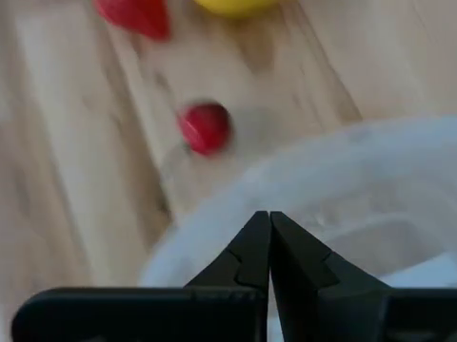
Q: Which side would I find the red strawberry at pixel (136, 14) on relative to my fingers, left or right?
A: That's left.
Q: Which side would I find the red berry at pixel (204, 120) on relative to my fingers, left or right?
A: That's left.
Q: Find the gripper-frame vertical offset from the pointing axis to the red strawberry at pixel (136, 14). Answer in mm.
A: Move the gripper 76 mm up.
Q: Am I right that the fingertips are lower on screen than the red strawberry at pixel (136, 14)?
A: Yes.
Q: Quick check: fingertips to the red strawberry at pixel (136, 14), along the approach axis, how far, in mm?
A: 58 mm more.
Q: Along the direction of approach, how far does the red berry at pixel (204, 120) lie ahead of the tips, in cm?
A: Roughly 4 cm ahead of the tips.
